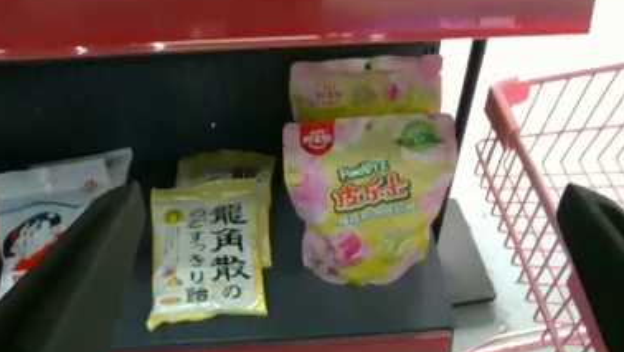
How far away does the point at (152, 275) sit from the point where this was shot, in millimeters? 624 millimeters
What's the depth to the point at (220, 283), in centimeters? 61.1 centimeters
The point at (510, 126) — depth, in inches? 20.6 inches
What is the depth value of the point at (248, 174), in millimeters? 710 millimeters
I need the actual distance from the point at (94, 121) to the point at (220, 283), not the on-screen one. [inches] 11.5 inches
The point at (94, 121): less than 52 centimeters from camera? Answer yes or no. no
